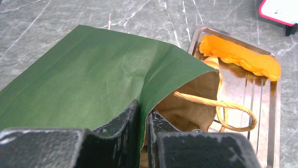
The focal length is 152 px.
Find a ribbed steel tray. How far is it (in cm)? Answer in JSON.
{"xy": [246, 91], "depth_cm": 38.6}
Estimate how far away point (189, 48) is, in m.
0.402
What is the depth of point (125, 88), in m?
0.254
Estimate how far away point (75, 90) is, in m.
0.263
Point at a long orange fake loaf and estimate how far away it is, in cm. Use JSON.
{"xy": [238, 55], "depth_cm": 38.2}
